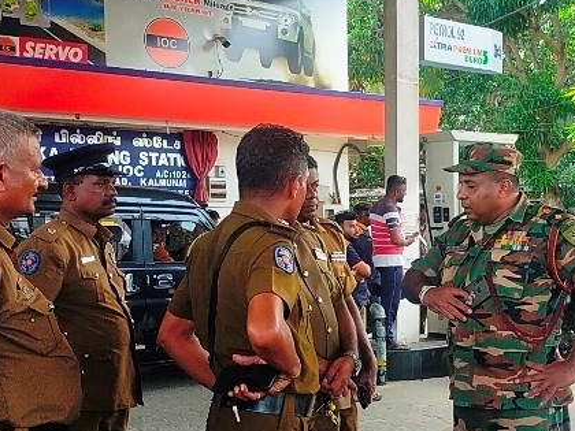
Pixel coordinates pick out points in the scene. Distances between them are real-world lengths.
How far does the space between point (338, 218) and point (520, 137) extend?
13078mm

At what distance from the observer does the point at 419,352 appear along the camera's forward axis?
9646 millimetres

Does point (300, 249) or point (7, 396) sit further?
point (300, 249)

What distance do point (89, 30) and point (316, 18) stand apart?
3549 millimetres

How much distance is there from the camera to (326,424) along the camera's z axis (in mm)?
3206

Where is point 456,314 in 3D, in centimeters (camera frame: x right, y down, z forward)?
(62, 36, 341)

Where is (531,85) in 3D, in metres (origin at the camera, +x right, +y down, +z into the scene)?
(5.46, -2.92, 20.64)

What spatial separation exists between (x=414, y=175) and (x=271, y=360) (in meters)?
7.75

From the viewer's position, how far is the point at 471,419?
340 cm

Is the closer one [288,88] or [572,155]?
[288,88]

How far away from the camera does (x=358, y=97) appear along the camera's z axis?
44.2 ft

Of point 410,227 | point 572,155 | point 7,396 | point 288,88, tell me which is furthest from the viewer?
point 572,155

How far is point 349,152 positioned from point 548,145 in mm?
7626

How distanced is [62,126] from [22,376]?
985cm

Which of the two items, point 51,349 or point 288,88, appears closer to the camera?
point 51,349

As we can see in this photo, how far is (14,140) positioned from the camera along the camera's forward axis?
275cm

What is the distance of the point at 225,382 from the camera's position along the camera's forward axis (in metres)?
2.90

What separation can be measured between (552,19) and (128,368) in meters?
18.9

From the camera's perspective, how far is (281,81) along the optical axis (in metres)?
13.9

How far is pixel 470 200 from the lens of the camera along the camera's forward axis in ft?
11.4

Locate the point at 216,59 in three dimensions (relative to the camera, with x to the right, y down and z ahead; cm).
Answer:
(-95, -216, 1343)

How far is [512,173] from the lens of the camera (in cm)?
343

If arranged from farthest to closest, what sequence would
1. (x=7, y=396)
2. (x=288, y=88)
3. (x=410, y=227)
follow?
(x=288, y=88)
(x=410, y=227)
(x=7, y=396)
